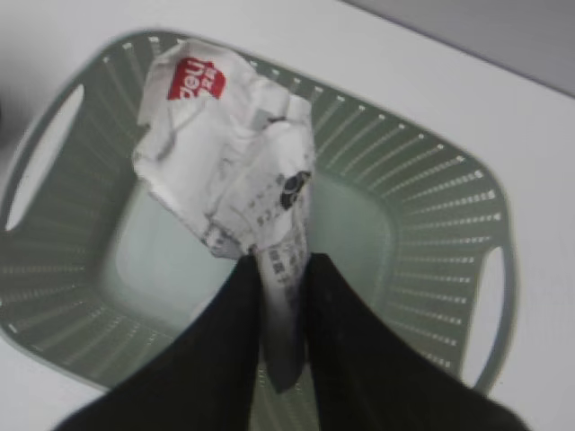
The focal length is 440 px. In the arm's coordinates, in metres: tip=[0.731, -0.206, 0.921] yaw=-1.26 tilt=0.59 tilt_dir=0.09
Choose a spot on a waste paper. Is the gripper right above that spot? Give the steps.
Waste paper: at (225, 152)
Going straight down, the gripper lands at: (285, 291)
Error right in the picture ≈ -0.017 m
Error up in the picture ≈ 0.035 m
Picture right, in the arm's axes = (cos(yaw), sin(yaw)) = (cos(-1.26), sin(-1.26)) = (0.306, -0.952)
Picture up, in the arm's axes = (-sin(yaw), cos(yaw)) = (0.952, 0.306)
Move = error right × picture right + error up × picture up = -0.017 × (0.306, -0.952) + 0.035 × (0.952, 0.306) = (0.028, 0.027) m
New position = tip + move = (0.731, -0.206) + (0.028, 0.027) = (0.759, -0.179) m
Distance to move = √(0.028² + 0.027²) = 0.039 m
Lined up (within 0.02 m)? 0.039 ≥ 0.02, so no
